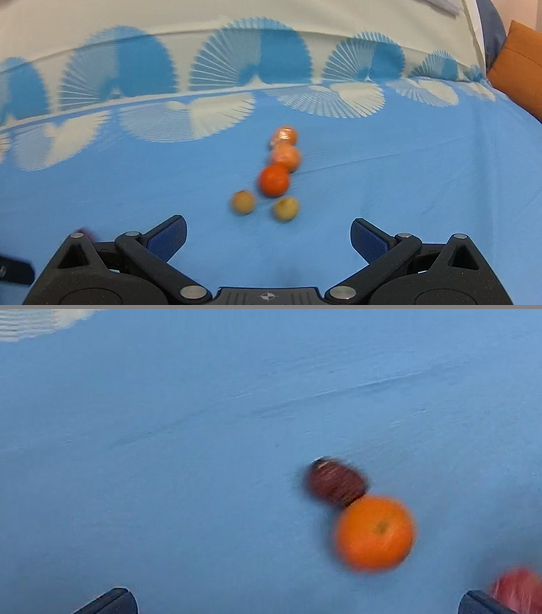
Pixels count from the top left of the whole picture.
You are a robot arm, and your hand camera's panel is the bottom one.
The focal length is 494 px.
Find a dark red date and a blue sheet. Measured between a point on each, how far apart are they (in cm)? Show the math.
Dark red date: pixel (336, 481), depth ≈ 25.0 cm
Blue sheet: pixel (117, 430), depth ≈ 28.2 cm
Difference across the image ≈ 13.2 cm
Depth difference = 28.2 - 25.0 = 3.2 cm
Total distance = √(difference across the image² + depth difference²) = √(13.2² + 3.2²) = 13.6 cm
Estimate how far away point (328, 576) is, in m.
0.243
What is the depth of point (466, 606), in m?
0.133
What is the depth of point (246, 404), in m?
0.289
